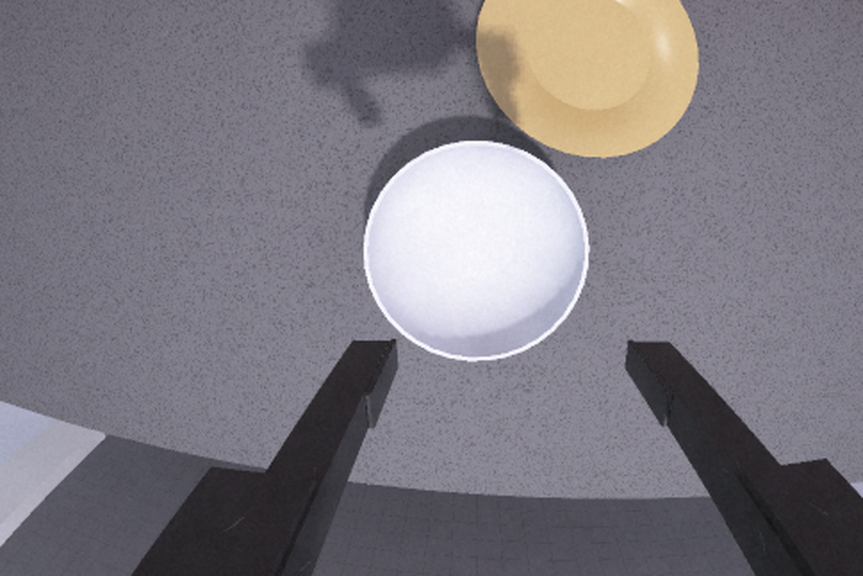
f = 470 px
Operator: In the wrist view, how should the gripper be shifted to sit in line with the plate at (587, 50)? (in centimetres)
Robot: 7.6 cm to the right and 16.0 cm up
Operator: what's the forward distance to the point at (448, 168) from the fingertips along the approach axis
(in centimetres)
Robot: 22.9 cm
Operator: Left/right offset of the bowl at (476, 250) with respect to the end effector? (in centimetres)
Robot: 1.5 cm to the left
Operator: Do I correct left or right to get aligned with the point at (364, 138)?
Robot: left
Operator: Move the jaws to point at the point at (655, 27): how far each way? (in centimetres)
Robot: 13.4 cm to the right and 18.8 cm up
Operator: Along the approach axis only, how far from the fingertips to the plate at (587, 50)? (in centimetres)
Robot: 25.1 cm
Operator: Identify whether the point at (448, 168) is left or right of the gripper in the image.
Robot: left
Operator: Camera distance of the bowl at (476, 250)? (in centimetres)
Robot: 39.0 cm
